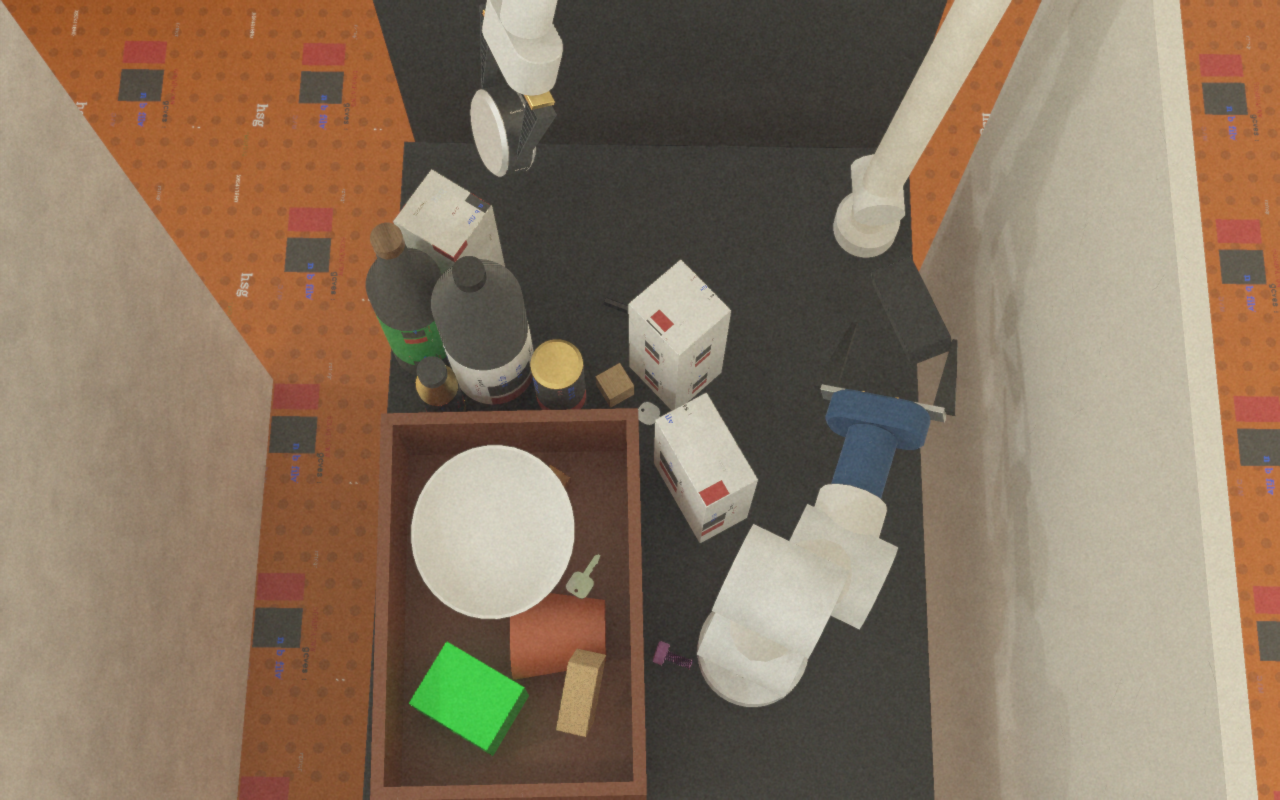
Please report the distance between the lens and the bolt seen at <670, 656>. Give it in feet. Answer: Estimated at 5.4 ft.
How far do you reckon the box seen at <469, 698> is from the can seen at <558, 376>, in feet? Answer: Around 1.1 ft, point to point.
pixel <1225, 447> vs the cup seen at <555, 634>, which is further away Answer: Pixel <1225, 447> lies farther out.
At what distance from the camera does the box seen at <469, 698> appear, in feet? Answer: Around 5.1 ft.
